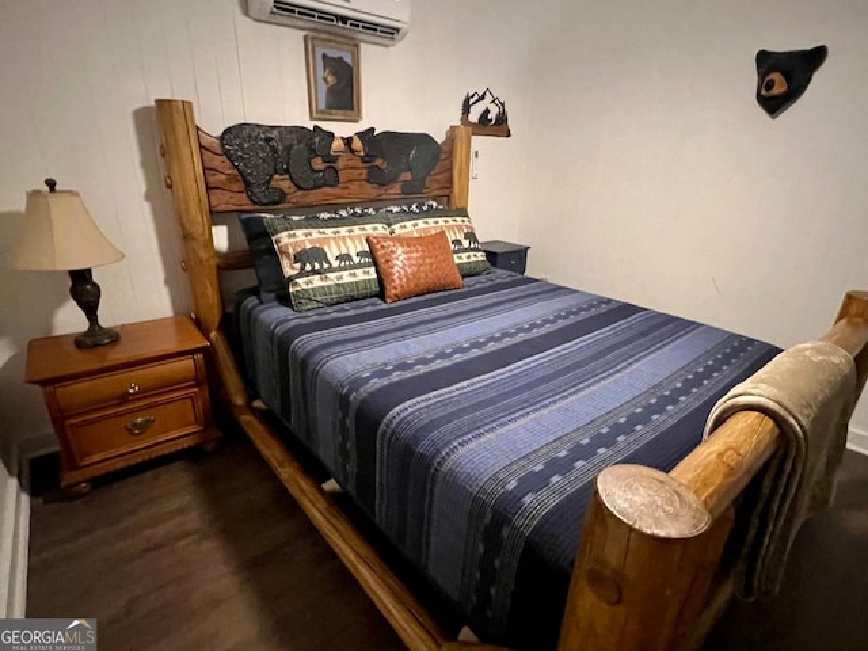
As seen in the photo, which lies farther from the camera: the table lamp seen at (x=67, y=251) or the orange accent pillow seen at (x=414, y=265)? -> The orange accent pillow.
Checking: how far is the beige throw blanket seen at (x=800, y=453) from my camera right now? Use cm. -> Around 112.0 cm.
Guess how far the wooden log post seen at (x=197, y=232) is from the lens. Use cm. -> Around 228.6 cm.
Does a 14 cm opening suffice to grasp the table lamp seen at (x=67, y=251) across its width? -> No.
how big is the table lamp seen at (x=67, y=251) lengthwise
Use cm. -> Around 61.7 cm.
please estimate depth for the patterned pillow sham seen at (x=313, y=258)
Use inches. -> Around 87.5 in.
